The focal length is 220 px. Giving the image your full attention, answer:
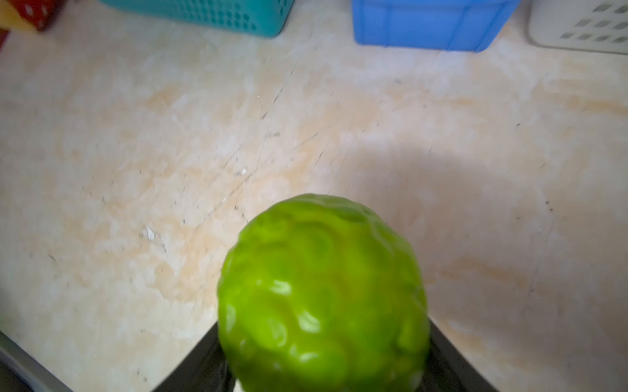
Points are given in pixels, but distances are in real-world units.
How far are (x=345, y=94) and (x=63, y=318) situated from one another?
36.6 centimetres

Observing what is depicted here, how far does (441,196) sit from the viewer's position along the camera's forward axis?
181 millimetres

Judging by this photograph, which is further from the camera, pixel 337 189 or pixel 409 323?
pixel 337 189

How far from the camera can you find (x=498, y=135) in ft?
0.59

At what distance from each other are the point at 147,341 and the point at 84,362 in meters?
0.07

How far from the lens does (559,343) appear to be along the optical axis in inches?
5.86

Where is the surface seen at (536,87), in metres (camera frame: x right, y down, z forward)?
(0.183, -0.082, 0.182)

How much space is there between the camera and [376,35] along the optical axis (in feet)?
0.68

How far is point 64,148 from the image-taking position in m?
0.28

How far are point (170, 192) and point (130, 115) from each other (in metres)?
0.12

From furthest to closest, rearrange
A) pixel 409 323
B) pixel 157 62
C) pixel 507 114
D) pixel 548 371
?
pixel 157 62
pixel 507 114
pixel 548 371
pixel 409 323

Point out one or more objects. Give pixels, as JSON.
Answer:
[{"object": "bumpy green custard apple", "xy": [323, 299]}]

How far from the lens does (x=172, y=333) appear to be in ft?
0.67

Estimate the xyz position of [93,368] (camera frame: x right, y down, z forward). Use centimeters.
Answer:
(-21.8, 16.0, 21.4)

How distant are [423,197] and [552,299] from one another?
0.11m

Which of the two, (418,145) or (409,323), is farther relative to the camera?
(418,145)

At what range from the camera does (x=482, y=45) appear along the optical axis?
190 millimetres

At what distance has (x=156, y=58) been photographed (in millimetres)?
278
